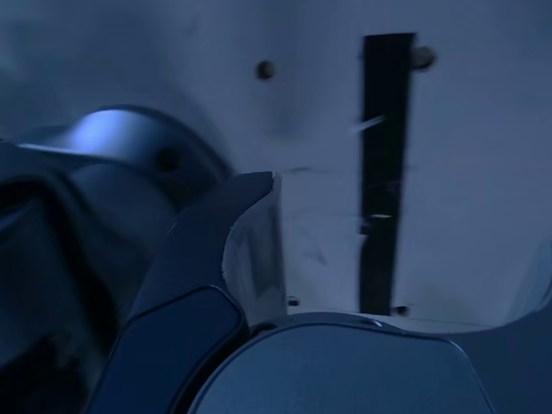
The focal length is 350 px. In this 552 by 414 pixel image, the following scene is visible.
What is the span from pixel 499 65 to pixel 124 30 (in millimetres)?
160

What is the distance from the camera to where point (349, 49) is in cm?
14.1

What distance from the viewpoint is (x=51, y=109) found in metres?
0.19

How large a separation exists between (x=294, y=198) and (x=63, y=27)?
13.8 cm

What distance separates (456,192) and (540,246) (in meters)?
0.05

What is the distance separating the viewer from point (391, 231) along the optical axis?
17.8cm

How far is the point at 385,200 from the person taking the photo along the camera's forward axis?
0.17 metres

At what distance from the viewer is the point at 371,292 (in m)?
0.20

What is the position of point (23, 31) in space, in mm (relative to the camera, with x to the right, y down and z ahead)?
(-124, -86, 171)

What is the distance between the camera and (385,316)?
20.8 centimetres

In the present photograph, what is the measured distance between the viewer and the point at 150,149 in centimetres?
17.1

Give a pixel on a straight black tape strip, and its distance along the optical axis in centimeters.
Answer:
(384, 173), 16.4 centimeters

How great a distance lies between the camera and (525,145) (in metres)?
0.14

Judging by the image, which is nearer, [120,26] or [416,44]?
[416,44]

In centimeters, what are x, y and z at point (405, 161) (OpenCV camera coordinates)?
(5.9, -2.1, 15.8)

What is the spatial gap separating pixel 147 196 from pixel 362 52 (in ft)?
0.39

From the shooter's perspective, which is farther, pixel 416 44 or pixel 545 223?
pixel 545 223

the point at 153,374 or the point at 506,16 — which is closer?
the point at 153,374
